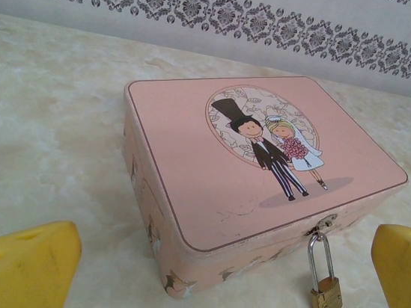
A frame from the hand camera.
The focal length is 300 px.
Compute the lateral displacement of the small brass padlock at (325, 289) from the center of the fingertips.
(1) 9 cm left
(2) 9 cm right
(2)

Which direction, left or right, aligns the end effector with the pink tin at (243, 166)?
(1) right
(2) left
(1)

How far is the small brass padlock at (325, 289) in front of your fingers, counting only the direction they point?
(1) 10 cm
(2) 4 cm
(1)

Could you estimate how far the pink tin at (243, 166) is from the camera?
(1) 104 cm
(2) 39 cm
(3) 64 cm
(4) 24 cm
(4)

